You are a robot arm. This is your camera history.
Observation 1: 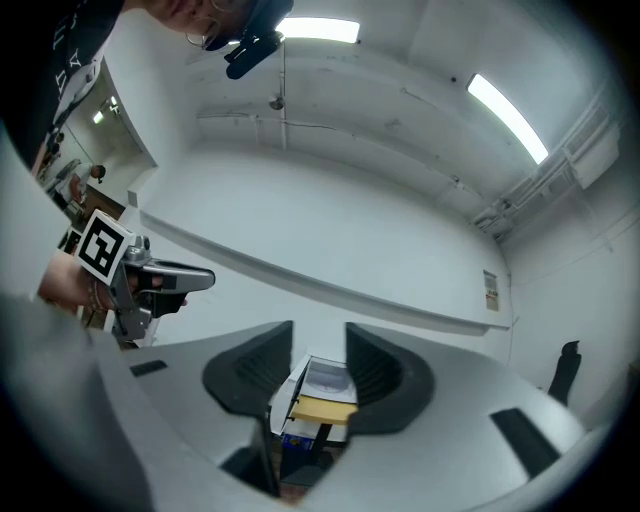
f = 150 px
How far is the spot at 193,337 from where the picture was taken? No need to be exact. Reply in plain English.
That's 3 feet.
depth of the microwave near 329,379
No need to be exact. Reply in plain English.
Close to 3 feet.
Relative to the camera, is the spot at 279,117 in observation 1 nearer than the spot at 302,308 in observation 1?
No
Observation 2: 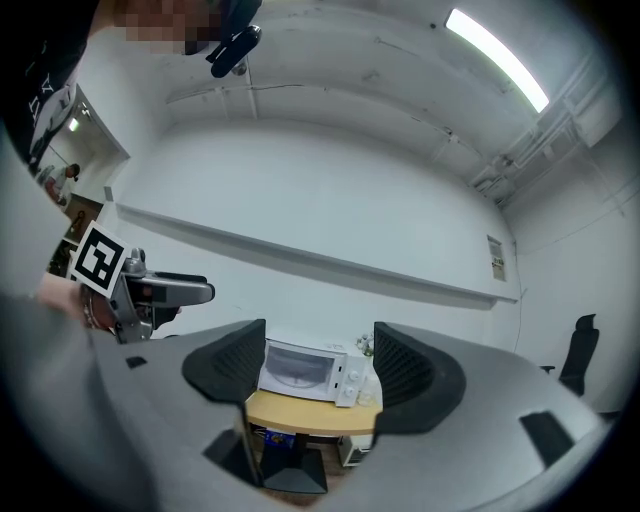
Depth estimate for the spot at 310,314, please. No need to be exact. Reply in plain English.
It's roughly 3 feet from the lens.
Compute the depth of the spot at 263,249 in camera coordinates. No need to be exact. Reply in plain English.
Roughly 4 feet from the viewpoint.
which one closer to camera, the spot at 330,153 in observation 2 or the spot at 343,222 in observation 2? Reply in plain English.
That's the spot at 343,222 in observation 2.
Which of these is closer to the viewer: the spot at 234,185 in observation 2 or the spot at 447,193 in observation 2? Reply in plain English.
The nearer one is the spot at 234,185 in observation 2.
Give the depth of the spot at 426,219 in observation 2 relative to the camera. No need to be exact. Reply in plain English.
4 feet from the camera.
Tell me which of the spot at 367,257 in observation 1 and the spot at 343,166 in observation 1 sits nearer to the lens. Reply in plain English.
The spot at 367,257 in observation 1 is closest.
